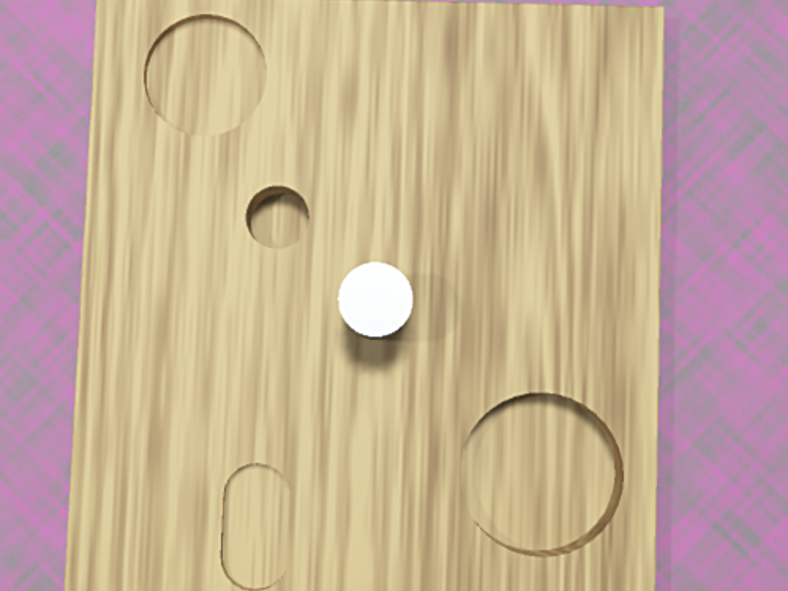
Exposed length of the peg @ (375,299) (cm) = 2.8
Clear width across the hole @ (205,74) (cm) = 3.4
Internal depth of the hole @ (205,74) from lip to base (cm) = 0.3
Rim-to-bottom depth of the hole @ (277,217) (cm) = 1.2
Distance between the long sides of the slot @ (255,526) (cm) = 1.8
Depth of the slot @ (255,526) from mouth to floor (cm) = 0.3
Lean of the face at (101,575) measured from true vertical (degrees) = 90
